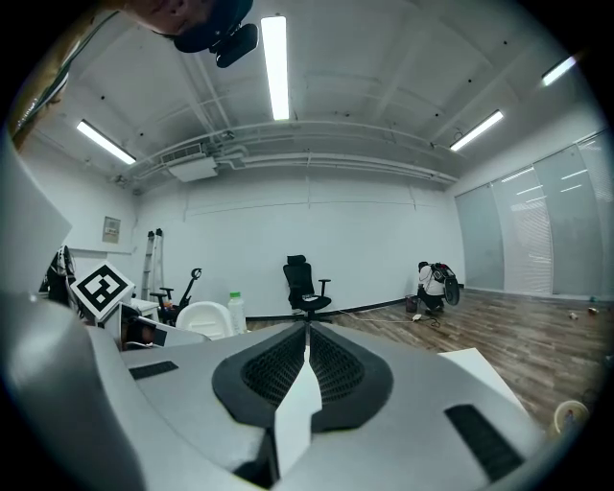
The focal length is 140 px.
Operator: From where this photo was taken, how far away is the surface at (346,155)?
Robot: Roughly 2.21 metres
Operator: So how far away from us is the surface at (375,218) in this picture?
Robot: Roughly 2.77 metres
Operator: What's the distance to the surface at (252,146) from the camera position?
Robot: Roughly 2.34 metres
Operator: Camera-to-surface at (358,290) range?
Robot: Roughly 2.64 metres
Operator: In this image, is the surface at (295,258) over 4 metres away from the camera?
Robot: Nope
Operator: If you stretched a string from the surface at (358,227) straight to the surface at (375,218), how long would it be?
Robot: Roughly 0.46 metres
